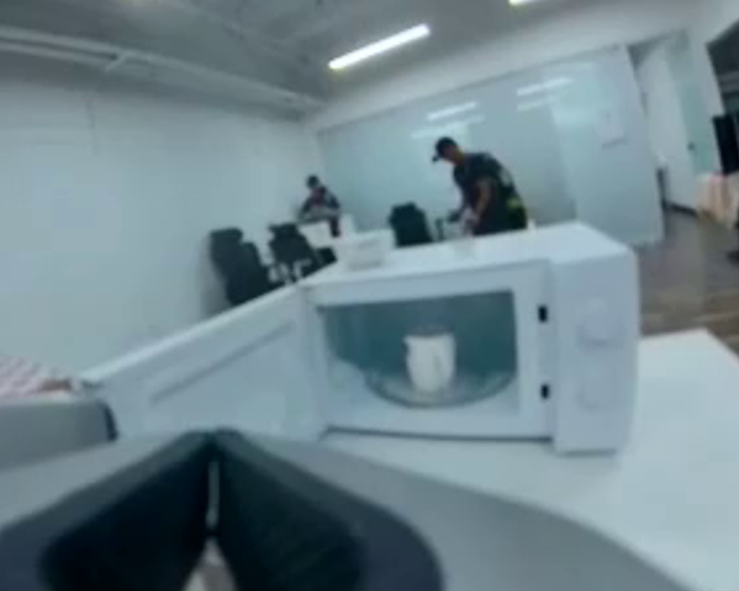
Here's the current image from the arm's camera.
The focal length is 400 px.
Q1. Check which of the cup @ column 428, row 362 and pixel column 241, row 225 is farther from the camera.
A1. My answer is pixel column 241, row 225.

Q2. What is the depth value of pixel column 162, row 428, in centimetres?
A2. Maybe 34.6cm.

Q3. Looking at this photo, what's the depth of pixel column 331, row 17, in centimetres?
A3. About 449.4cm.

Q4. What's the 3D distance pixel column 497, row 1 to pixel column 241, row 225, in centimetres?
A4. Approximately 455.1cm.

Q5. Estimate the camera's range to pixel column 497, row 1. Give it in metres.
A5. Close to 4.748m.

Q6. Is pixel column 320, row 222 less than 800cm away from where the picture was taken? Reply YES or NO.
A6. YES

